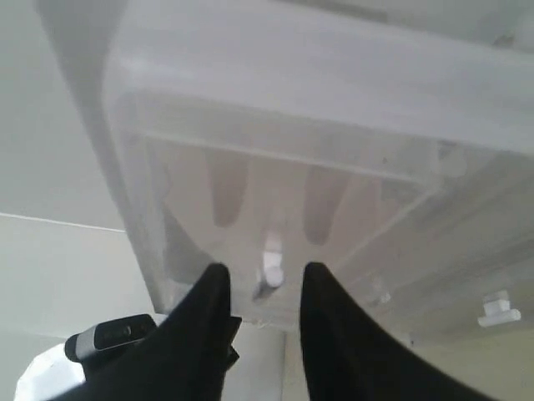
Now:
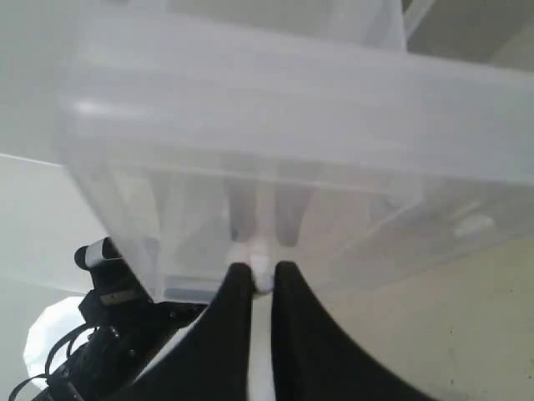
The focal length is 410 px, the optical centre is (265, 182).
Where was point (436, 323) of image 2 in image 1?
out of view
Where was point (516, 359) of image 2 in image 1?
out of view
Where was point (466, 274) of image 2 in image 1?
[487, 359]
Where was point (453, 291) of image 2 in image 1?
[474, 376]
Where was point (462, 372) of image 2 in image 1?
out of view
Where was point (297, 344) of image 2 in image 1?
on the gripper
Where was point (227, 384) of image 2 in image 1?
on the gripper
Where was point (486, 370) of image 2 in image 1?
out of view
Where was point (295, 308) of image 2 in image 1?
on the gripper
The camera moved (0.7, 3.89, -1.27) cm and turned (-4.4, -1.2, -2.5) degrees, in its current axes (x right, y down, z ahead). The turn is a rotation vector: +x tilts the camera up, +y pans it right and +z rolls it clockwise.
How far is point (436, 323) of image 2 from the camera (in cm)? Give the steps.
In image 1: out of view, so can't triangulate
Depth by eye ≈ 32.8 cm
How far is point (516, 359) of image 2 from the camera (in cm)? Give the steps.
In image 1: out of view, so can't triangulate
Depth by eye ≈ 24.0 cm
